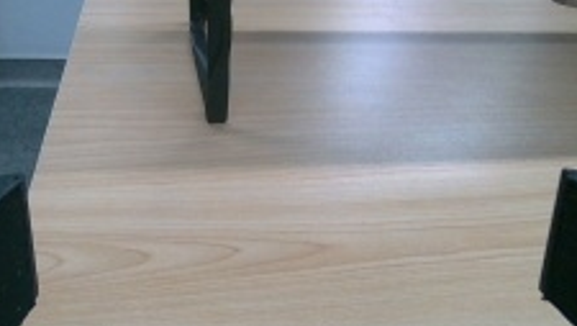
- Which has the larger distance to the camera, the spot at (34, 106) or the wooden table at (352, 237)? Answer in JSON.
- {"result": "spot at (34, 106)"}
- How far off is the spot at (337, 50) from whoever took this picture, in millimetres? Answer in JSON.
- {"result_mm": 488}
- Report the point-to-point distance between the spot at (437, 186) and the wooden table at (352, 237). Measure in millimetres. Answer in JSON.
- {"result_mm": 73}
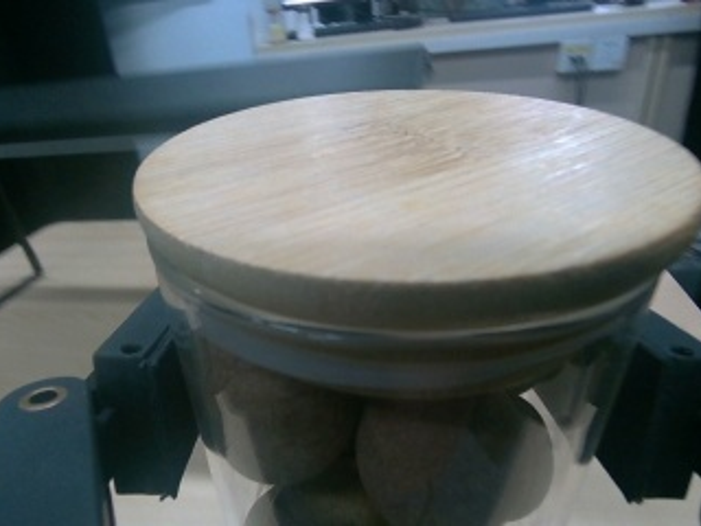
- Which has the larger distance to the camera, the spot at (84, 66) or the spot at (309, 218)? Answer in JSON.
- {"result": "spot at (84, 66)"}
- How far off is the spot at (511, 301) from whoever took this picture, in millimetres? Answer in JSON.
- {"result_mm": 47}
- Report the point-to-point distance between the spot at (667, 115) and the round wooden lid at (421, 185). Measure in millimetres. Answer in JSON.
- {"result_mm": 1790}
